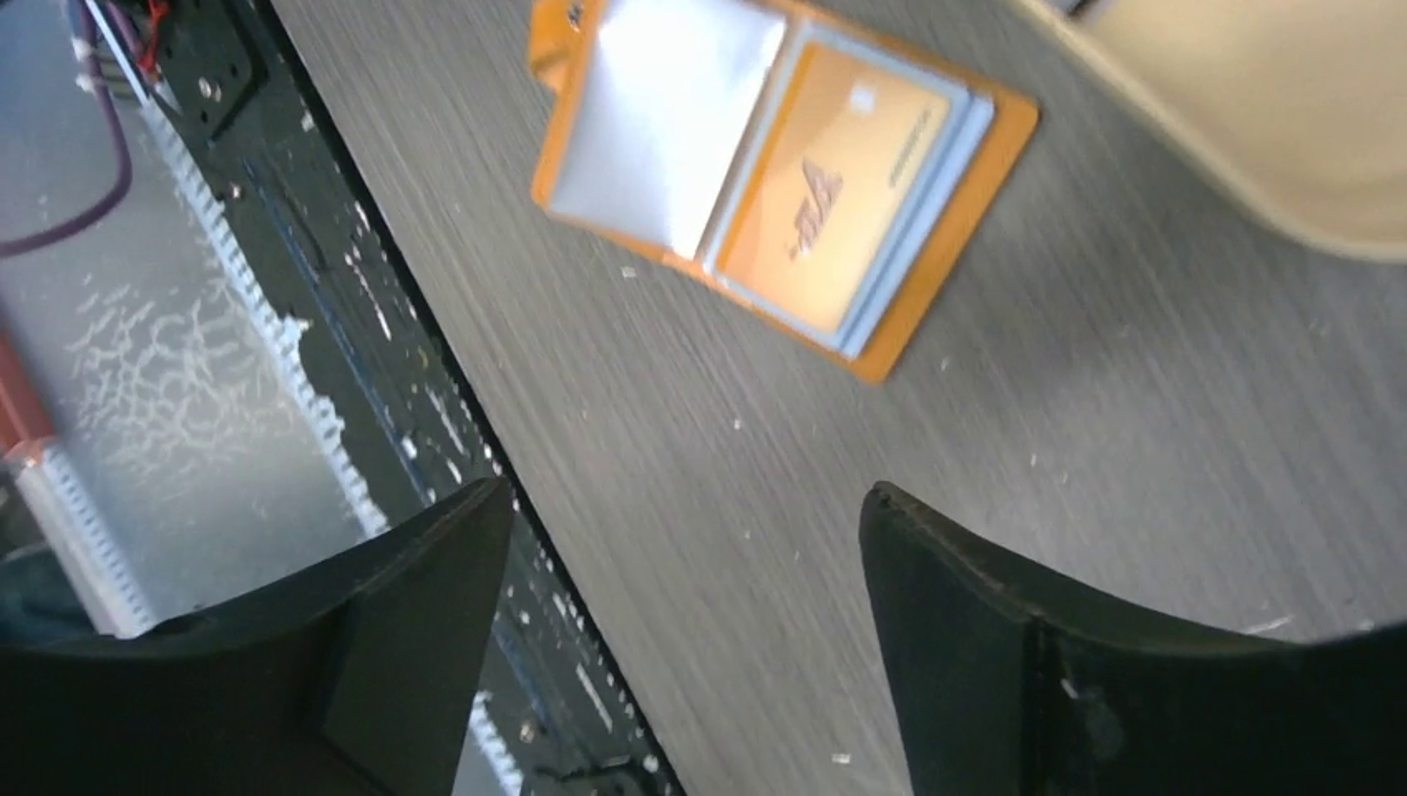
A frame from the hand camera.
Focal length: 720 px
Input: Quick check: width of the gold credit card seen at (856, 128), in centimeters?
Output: around 5.1 cm
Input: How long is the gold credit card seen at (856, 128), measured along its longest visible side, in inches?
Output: around 3.4 in
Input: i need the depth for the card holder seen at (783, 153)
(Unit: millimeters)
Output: around 248 mm
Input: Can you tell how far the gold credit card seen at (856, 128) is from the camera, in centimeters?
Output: around 23.4 cm
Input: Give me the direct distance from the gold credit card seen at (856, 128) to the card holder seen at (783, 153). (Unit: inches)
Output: around 1.0 in
